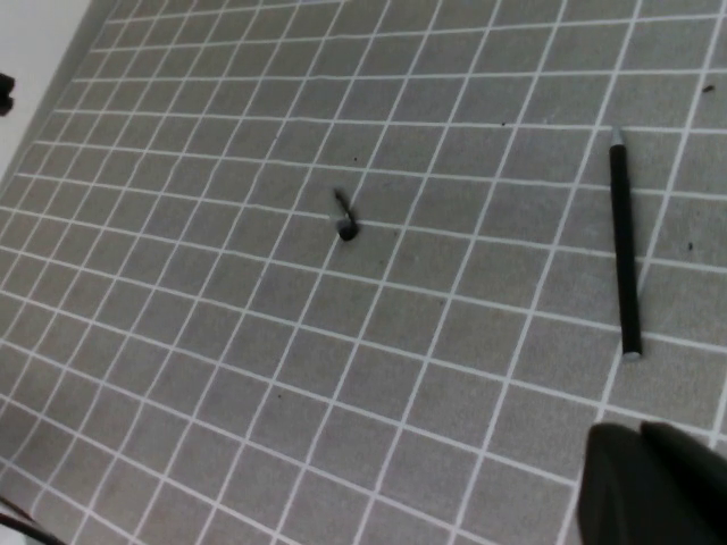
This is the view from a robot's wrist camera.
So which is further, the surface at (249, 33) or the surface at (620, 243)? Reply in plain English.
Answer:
The surface at (249, 33) is further.
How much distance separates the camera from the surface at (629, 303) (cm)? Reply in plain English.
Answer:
About 35.3 centimeters.
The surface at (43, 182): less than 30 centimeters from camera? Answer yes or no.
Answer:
no
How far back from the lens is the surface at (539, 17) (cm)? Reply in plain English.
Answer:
Depth: 47.7 centimeters.
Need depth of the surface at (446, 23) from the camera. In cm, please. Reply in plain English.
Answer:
Maybe 51.5 centimeters.
